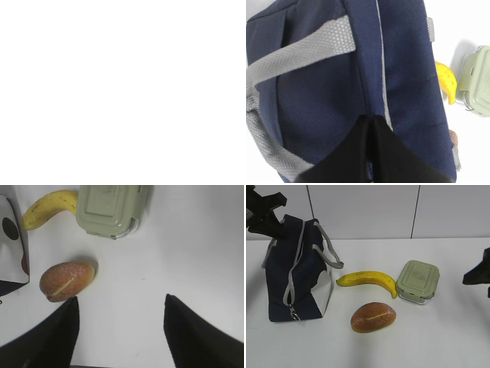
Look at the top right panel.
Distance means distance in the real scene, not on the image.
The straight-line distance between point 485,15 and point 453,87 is 21.8 cm.
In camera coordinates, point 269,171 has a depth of 29.3 cm.
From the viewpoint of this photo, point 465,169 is 42.7 cm away.
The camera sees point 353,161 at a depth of 6.7 cm.
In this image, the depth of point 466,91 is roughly 36.2 cm.
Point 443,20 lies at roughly 40.8 cm from the camera.
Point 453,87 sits 37.2 cm from the camera.
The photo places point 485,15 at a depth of 45.0 cm.
